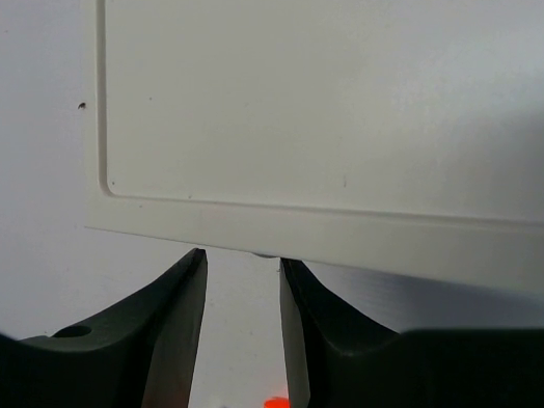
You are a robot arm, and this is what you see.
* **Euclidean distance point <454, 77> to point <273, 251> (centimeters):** 4.4
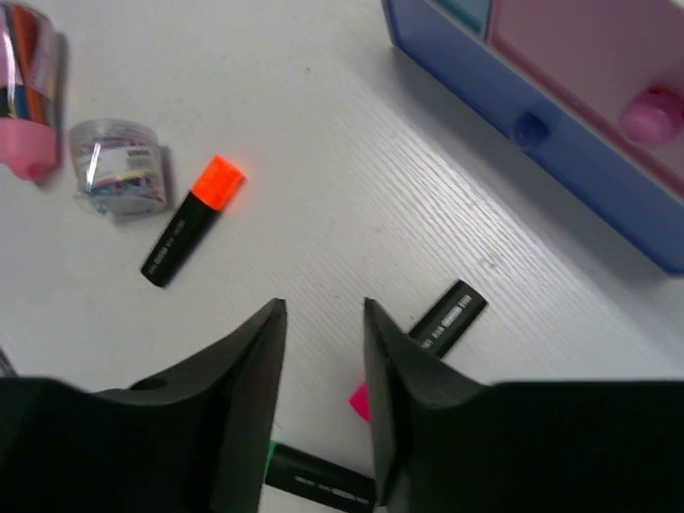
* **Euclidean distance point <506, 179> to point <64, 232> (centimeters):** 34.5
